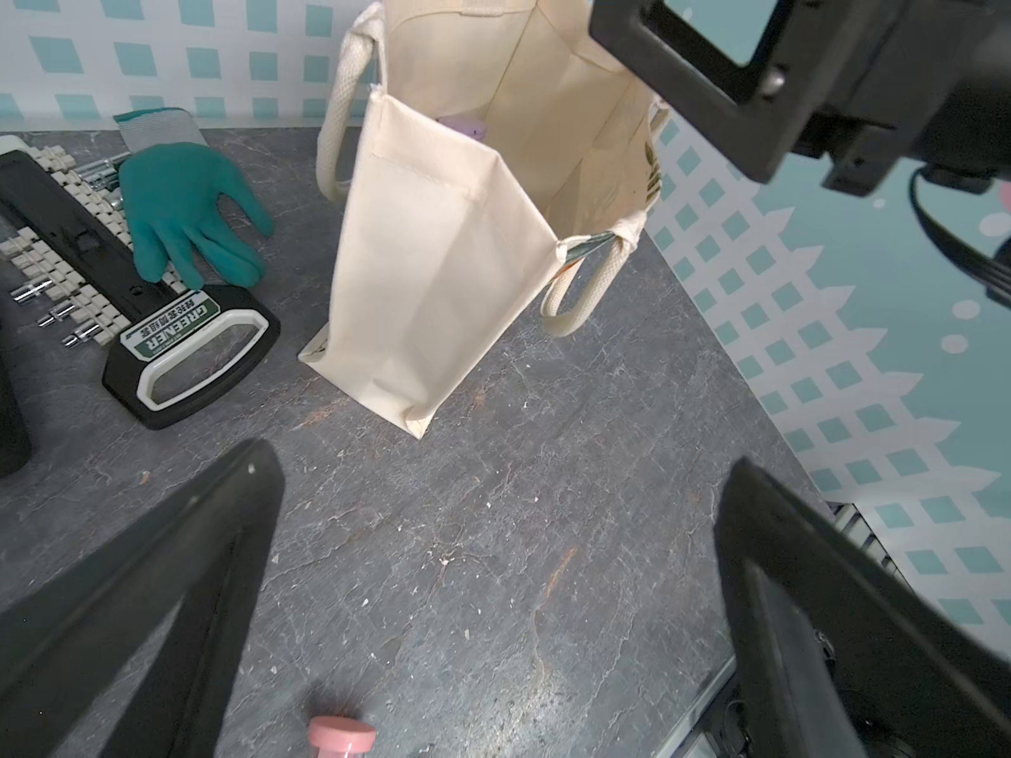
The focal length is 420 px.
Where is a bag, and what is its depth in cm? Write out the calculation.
Position in the image: (470, 222)
Edge pixels: (345, 205), (640, 231)
Apparent size = sqrt((640 - 345)^2 + (231 - 205)^2) = 296 px
True size ≈ 15.3 cm
Depth = focal length * true size / apparent size = 420 * 15.3 / 296 = 21.7 cm
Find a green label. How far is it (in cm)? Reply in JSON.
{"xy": [179, 319], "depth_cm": 33.6}
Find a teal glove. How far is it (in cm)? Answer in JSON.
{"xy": [175, 180], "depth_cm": 37.5}
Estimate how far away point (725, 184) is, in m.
0.605
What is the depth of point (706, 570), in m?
0.475
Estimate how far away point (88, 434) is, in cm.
31.1
